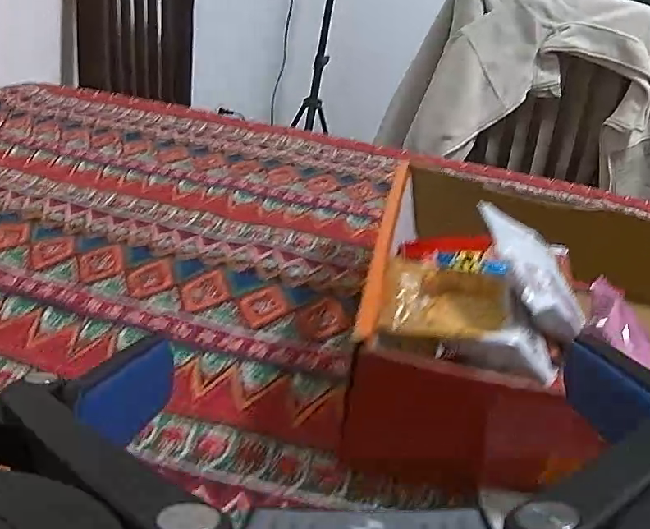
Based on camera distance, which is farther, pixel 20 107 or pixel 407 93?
pixel 407 93

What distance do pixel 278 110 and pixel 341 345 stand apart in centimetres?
156.8

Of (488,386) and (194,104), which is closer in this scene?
(488,386)

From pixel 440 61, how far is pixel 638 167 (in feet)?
1.505

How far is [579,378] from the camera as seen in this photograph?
0.125 m

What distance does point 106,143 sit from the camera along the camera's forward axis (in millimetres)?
545

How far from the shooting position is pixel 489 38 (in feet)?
3.514

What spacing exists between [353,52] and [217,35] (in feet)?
1.848

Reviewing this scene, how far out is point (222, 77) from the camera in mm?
1413

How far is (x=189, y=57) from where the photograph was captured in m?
1.095

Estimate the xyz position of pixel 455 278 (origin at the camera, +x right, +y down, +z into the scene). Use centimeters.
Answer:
(6.1, 0.7, 28.2)

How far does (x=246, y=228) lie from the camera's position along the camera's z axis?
44.6cm

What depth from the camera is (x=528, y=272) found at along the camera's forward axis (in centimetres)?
26.1

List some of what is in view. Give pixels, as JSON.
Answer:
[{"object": "clear biscuit packet", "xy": [441, 305]}]

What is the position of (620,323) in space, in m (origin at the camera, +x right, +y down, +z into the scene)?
(0.144, 0.032, 0.278)

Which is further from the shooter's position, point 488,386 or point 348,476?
point 348,476

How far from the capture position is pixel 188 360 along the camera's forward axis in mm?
310

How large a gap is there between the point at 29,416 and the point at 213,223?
36.7 cm
